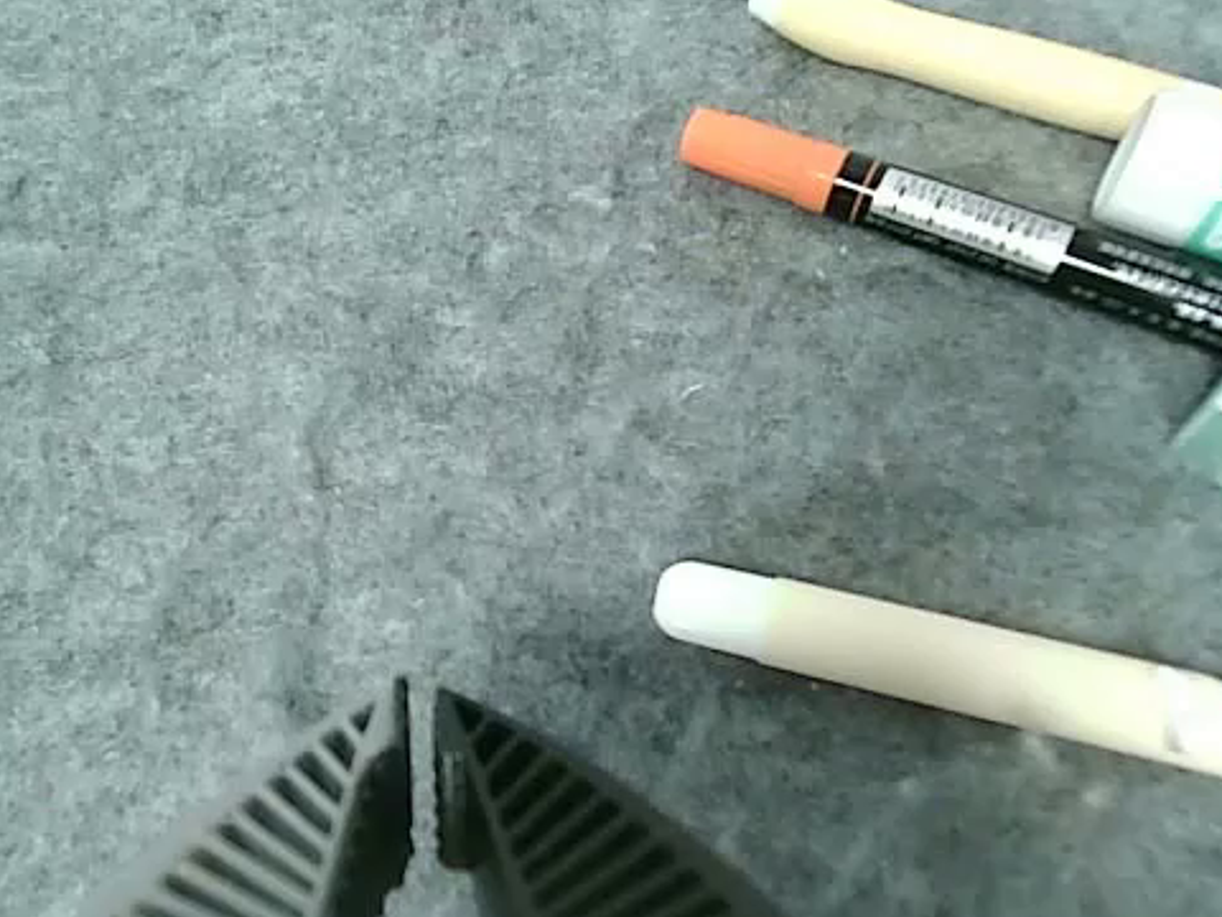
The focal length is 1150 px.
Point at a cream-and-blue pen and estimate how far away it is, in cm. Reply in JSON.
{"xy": [1080, 694], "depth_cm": 14.5}
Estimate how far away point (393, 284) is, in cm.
19.1
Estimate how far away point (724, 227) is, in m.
0.186
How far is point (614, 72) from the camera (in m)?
0.199
